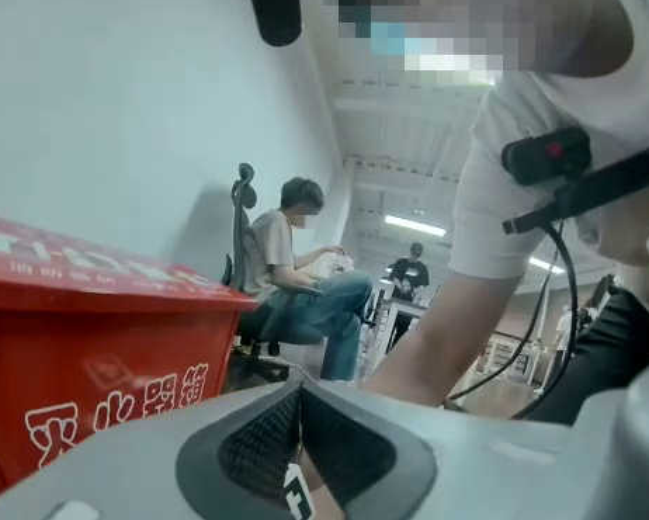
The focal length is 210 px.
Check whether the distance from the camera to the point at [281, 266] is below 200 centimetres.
yes
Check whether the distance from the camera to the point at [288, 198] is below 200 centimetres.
yes
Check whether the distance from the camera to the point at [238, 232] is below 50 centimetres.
no
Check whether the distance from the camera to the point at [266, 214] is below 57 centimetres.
no
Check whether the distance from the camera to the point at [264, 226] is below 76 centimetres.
no
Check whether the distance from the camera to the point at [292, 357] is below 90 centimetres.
no
